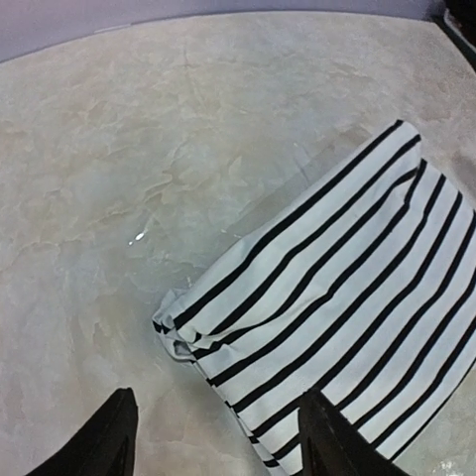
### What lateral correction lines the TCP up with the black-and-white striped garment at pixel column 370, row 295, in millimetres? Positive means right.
96

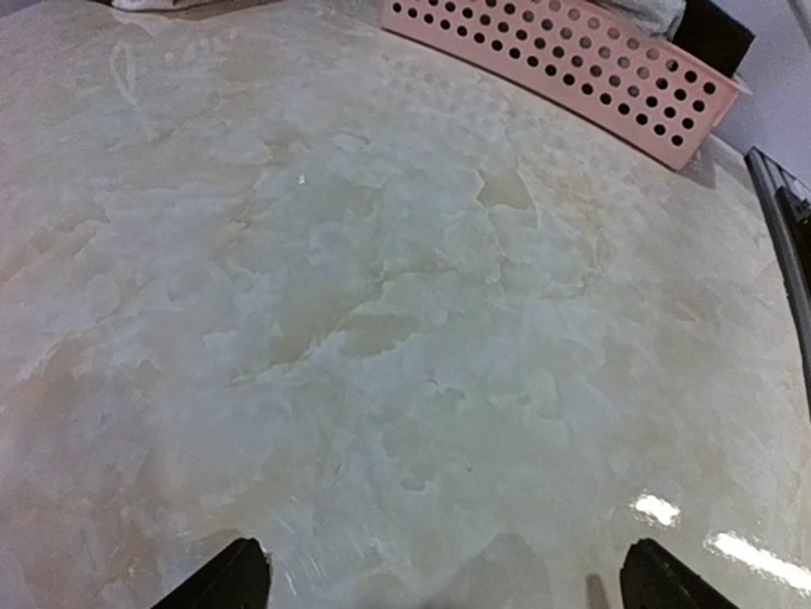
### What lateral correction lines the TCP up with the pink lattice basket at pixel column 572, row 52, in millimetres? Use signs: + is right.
89

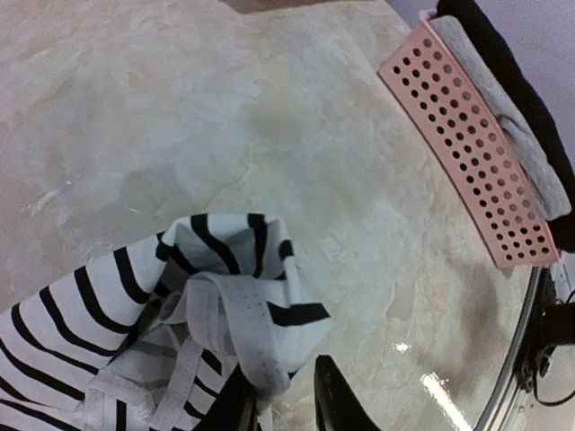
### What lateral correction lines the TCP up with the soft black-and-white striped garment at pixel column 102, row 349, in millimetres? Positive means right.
-74

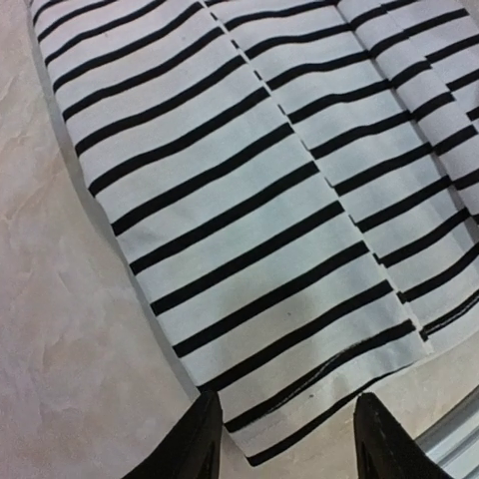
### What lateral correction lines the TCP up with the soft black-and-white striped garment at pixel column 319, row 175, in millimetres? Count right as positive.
13

